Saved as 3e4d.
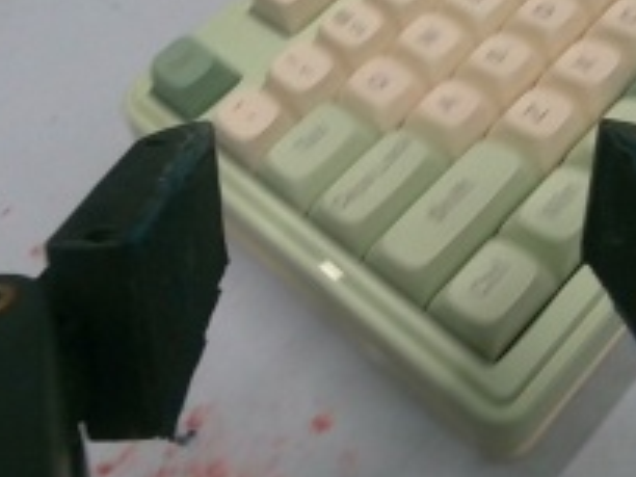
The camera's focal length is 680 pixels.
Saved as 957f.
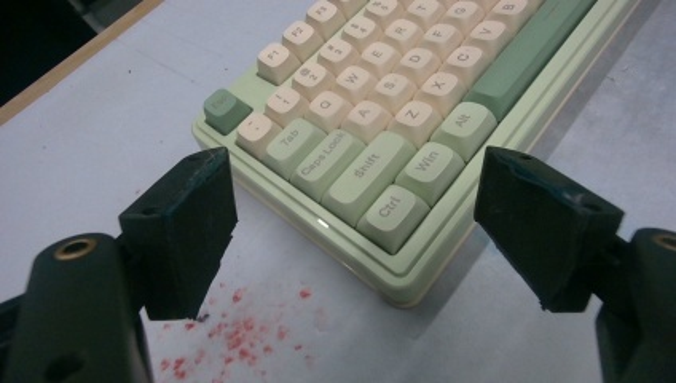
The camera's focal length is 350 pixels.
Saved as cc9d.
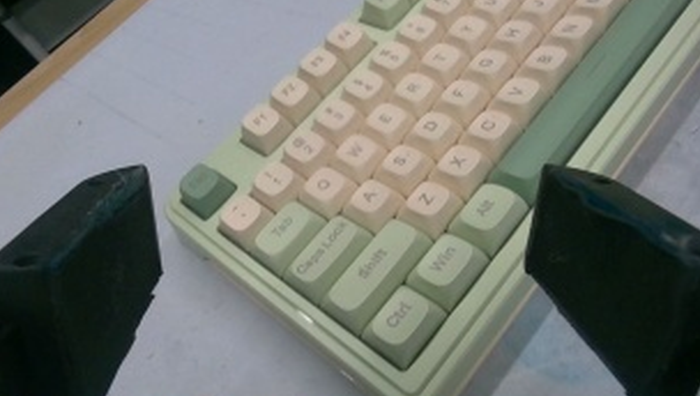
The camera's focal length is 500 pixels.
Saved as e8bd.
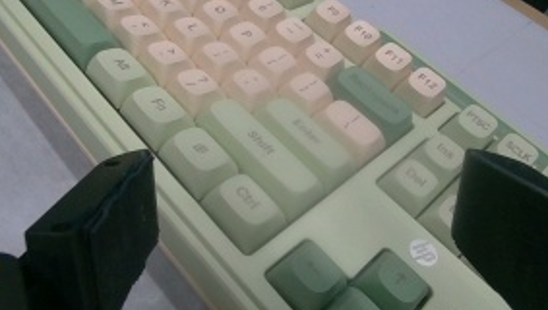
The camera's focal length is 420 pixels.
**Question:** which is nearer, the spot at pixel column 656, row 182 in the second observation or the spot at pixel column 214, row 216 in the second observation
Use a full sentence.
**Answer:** Of the spot at pixel column 656, row 182 in the second observation and the spot at pixel column 214, row 216 in the second observation, the one in front from the camera's view is the spot at pixel column 214, row 216 in the second observation.

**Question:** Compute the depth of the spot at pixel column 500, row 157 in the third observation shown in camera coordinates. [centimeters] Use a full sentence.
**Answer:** The camera is separated from the spot at pixel column 500, row 157 in the third observation shown by 18.5 centimetres.

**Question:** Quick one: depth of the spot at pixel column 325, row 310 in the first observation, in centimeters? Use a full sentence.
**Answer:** The depth of the spot at pixel column 325, row 310 in the first observation is 16.9 centimetres.

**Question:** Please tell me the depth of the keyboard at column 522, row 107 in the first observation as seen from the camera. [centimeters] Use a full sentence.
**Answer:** The distance between the camera and the keyboard at column 522, row 107 in the first observation comes out to 15.3 centimetres.

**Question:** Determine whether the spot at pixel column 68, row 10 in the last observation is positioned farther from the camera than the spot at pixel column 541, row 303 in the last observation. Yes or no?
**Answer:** Yes.

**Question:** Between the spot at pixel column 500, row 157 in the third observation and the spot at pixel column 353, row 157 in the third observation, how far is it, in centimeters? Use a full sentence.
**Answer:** The 3D distance between the spot at pixel column 353, row 157 in the third observation and the spot at pixel column 500, row 157 in the third observation comes to 5.4 centimetres.

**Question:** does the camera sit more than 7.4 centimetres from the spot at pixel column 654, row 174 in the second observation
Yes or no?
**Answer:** Yes.

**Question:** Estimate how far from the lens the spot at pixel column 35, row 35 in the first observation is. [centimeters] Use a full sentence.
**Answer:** The distance between the camera and the spot at pixel column 35, row 35 in the first observation comes out to 27.8 centimetres.

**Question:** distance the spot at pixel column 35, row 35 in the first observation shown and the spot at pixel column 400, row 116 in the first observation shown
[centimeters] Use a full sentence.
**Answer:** distance from the spot at pixel column 35, row 35 in the first observation shown to the spot at pixel column 400, row 116 in the first observation shown is roughly 18.1 centimetres

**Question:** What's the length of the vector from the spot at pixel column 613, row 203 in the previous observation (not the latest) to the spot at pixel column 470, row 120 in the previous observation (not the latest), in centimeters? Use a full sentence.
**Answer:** A string stretched from the spot at pixel column 613, row 203 in the previous observation (not the latest) to the spot at pixel column 470, row 120 in the previous observation (not the latest) would measure 11.6 centimetres.

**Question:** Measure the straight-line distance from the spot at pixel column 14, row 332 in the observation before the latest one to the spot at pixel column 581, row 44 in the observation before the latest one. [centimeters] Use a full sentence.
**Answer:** The straight-line distance between the spot at pixel column 14, row 332 in the observation before the latest one and the spot at pixel column 581, row 44 in the observation before the latest one is 20.7 centimetres.

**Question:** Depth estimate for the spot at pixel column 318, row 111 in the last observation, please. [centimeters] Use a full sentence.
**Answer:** The spot at pixel column 318, row 111 in the last observation sits 16.8 centimetres from the camera.

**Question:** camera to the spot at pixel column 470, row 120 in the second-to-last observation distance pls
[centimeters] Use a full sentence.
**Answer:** The distance between the lens and the spot at pixel column 470, row 120 in the second-to-last observation is 19.7 centimetres.

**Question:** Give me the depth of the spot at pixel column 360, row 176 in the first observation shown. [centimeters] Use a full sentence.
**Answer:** In camera coordinates, the spot at pixel column 360, row 176 in the first observation shown has a depth of 15.6 centimetres.

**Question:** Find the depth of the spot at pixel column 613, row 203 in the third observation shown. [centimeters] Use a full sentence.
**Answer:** The distance from the camera to the spot at pixel column 613, row 203 in the third observation shown is 8.5 centimetres.

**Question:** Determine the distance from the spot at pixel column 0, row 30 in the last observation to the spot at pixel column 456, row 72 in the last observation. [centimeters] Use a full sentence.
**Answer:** A string stretched from the spot at pixel column 0, row 30 in the last observation to the spot at pixel column 456, row 72 in the last observation would measure 25.3 centimetres.

